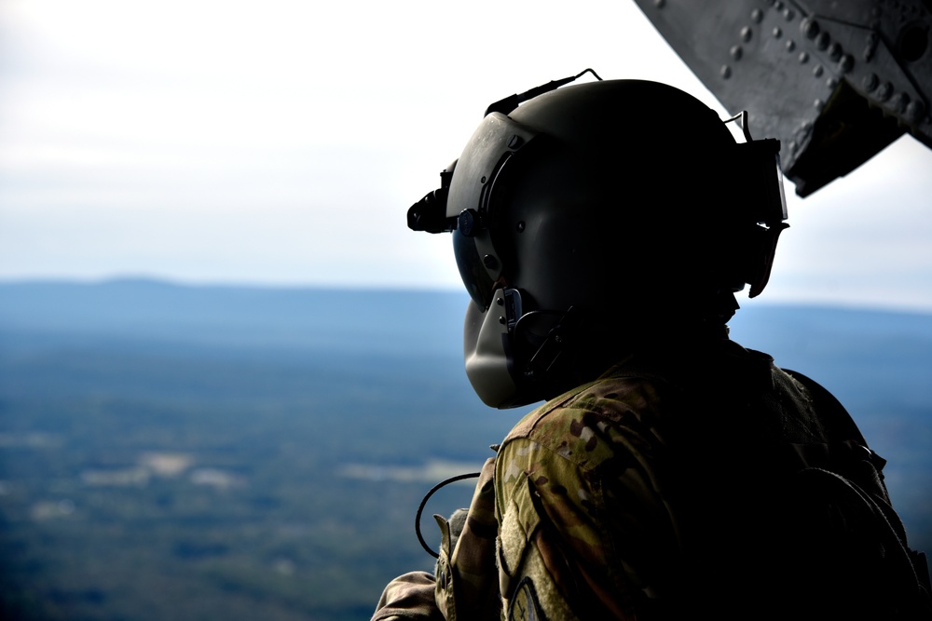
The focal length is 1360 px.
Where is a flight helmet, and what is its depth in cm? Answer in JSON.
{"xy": [598, 228], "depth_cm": 120.2}
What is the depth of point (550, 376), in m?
1.228
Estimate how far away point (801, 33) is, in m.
1.612
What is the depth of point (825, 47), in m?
1.581
